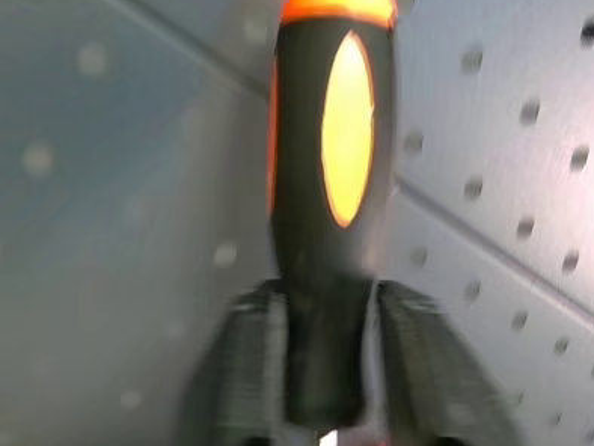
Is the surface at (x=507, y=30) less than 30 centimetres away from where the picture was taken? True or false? true
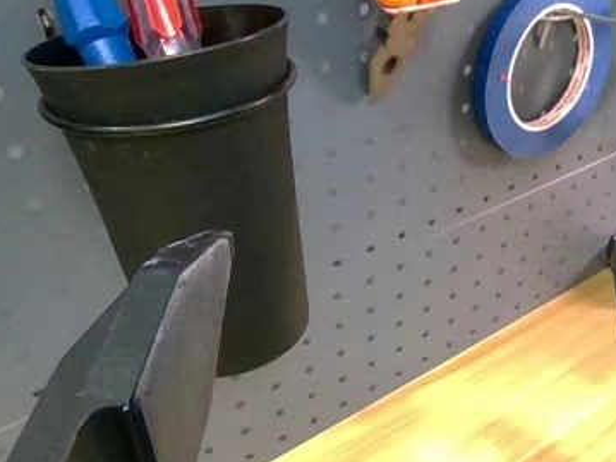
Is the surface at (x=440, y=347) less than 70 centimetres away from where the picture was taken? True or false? true
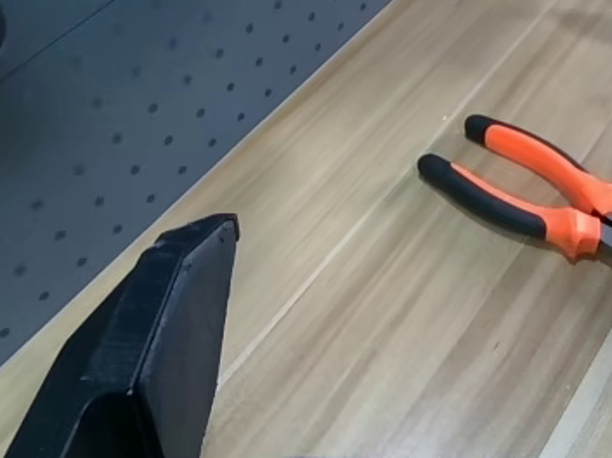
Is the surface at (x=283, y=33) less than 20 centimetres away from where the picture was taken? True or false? false
